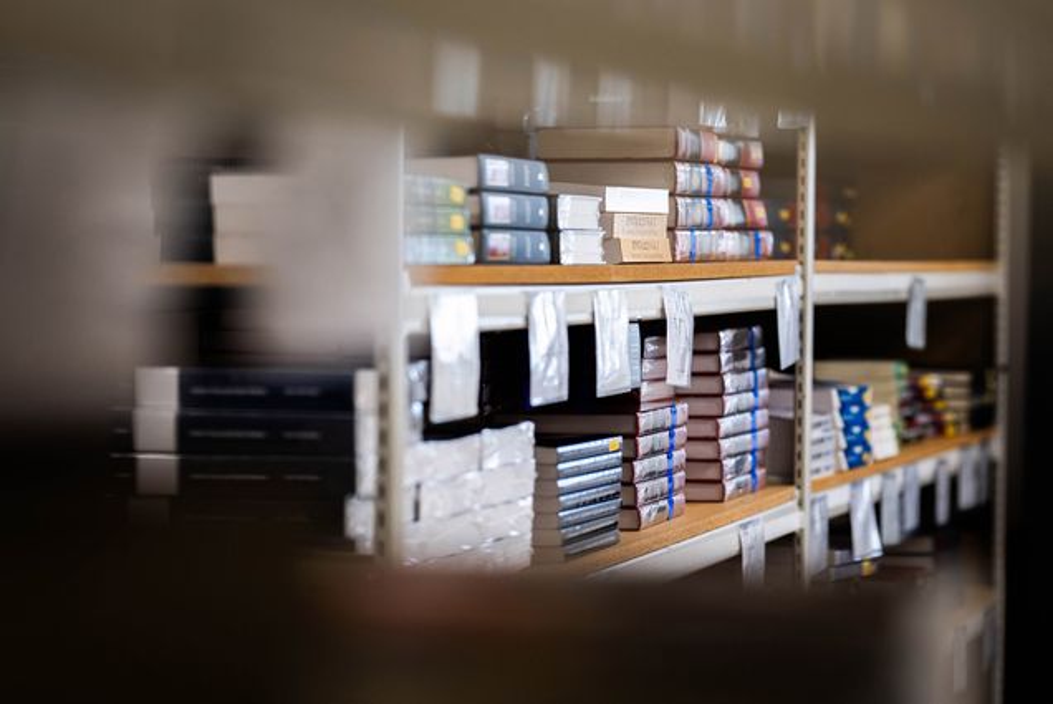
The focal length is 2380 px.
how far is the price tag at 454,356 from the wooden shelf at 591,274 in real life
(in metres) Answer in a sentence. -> I'd say 0.48 m.
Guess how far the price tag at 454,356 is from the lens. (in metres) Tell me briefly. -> Roughly 3.74 m.
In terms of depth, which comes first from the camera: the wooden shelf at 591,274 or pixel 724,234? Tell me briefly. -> Closer: the wooden shelf at 591,274
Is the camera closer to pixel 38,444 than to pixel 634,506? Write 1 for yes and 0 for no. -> 1
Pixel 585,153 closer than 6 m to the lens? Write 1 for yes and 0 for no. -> 1
